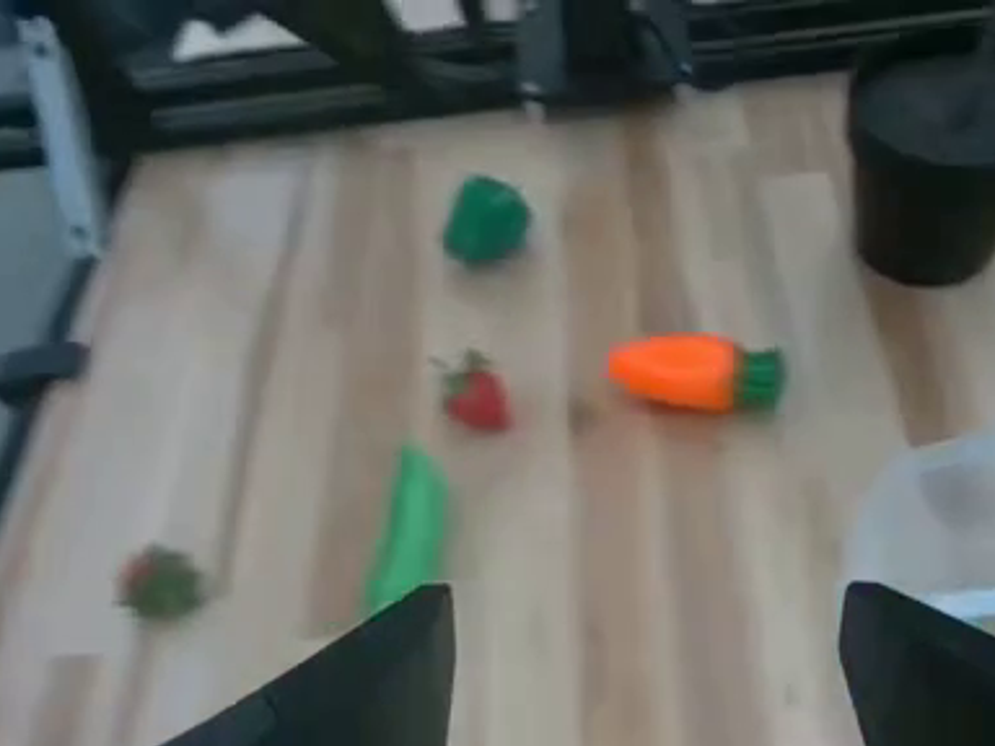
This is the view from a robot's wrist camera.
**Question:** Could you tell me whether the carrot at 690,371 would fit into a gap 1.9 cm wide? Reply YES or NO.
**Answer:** NO.

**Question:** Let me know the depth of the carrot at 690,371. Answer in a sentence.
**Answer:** Measured from the camera, the carrot at 690,371 is 43.3 cm away.

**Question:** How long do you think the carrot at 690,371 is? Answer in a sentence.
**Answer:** Based on the photo, the length of the carrot at 690,371 is estimated at 9.1 cm.

